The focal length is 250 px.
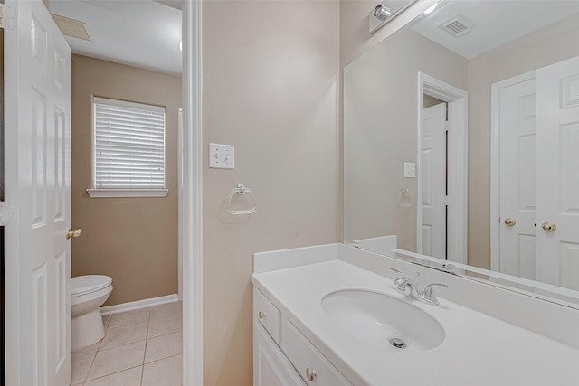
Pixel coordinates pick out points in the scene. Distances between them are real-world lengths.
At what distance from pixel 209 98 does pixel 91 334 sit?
2.03m

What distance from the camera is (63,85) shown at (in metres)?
1.41

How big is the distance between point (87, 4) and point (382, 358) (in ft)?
8.38

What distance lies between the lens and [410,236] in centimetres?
112

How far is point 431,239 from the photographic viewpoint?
3.43ft

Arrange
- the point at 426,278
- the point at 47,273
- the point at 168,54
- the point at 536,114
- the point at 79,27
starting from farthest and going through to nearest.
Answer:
the point at 168,54 → the point at 79,27 → the point at 47,273 → the point at 426,278 → the point at 536,114

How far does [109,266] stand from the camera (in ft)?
7.74

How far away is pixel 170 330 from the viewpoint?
6.86ft

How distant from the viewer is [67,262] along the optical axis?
148 centimetres

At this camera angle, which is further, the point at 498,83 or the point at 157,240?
the point at 157,240

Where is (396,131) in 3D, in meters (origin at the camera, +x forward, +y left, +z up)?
(1.20, -0.51, 0.29)

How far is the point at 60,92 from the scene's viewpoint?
1345 mm

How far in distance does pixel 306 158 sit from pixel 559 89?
37.5 inches

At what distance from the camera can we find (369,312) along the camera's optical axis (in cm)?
103

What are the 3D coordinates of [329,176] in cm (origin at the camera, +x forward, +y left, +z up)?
(146, -23, 9)

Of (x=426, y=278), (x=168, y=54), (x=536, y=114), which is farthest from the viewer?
(x=168, y=54)

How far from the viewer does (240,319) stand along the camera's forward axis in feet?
3.99

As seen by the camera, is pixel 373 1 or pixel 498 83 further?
pixel 373 1

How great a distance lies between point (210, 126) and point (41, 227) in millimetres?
860

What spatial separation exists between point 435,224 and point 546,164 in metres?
0.41

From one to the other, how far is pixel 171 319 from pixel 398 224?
84.6 inches

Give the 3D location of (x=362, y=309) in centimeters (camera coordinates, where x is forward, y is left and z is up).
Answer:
(104, -30, -48)
